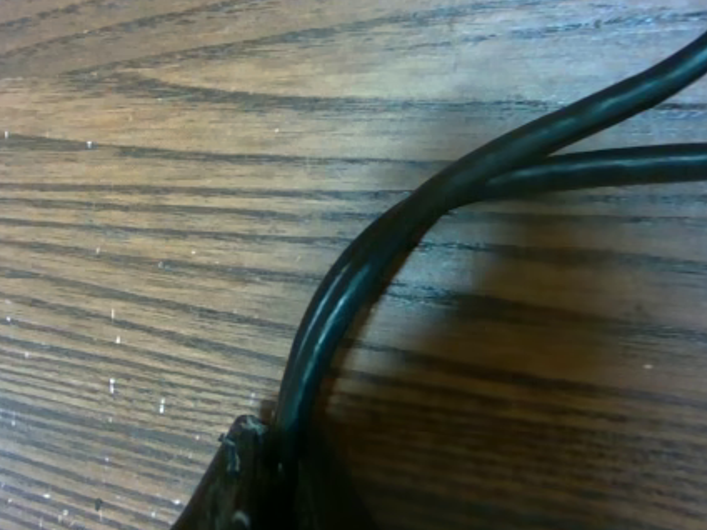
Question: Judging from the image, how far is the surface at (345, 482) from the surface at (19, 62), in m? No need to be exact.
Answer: 0.11 m.

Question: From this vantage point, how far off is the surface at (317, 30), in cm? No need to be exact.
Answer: 9 cm.

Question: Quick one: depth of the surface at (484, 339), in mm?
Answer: 90 mm.

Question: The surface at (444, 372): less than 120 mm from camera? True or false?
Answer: True.

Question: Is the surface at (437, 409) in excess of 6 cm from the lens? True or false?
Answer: True.

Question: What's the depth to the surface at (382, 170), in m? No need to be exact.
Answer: 0.09 m.

